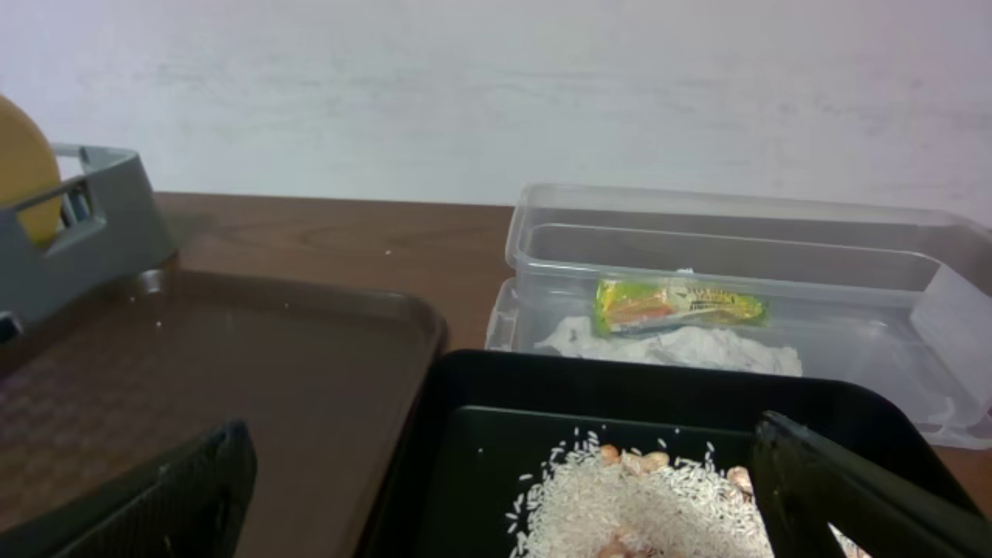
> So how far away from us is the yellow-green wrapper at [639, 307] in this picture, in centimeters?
37.5
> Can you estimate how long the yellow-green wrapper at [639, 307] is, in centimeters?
12.7
